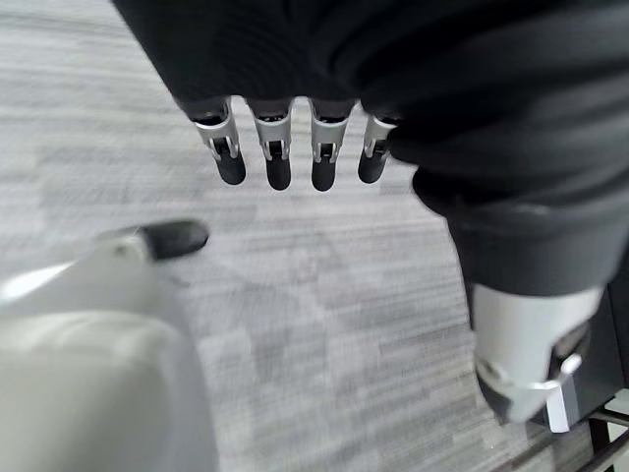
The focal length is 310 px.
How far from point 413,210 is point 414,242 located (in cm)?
8.3

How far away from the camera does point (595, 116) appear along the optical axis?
0.047m

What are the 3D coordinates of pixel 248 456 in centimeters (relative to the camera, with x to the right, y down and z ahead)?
(-13.1, 36.9, 56.8)

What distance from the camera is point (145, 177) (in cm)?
55.9

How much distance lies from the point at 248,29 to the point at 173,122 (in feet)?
2.055

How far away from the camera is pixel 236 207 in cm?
61.6

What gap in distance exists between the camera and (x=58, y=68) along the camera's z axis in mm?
531

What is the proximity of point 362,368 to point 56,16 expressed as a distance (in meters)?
0.892

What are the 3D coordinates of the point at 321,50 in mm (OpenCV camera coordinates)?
(0, -41, 62)

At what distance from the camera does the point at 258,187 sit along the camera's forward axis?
640 millimetres

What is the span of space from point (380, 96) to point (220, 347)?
22.94 inches

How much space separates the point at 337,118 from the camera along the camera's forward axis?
11.7 centimetres

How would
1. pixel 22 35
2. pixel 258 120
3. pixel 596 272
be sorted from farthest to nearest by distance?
pixel 22 35, pixel 258 120, pixel 596 272

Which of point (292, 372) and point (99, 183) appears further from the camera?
point (292, 372)

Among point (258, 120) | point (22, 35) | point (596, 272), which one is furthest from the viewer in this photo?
point (22, 35)

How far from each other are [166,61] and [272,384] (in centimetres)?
61.2

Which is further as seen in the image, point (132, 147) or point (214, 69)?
point (132, 147)

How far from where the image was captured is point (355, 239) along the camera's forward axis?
71.8 cm

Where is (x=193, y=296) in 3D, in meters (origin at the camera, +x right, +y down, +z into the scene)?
(-0.231, 0.076, 0.564)

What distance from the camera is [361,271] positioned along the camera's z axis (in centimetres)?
71.4

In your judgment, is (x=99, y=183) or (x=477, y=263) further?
(x=99, y=183)

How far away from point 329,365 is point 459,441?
16.25 inches

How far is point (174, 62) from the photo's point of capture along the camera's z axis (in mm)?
71
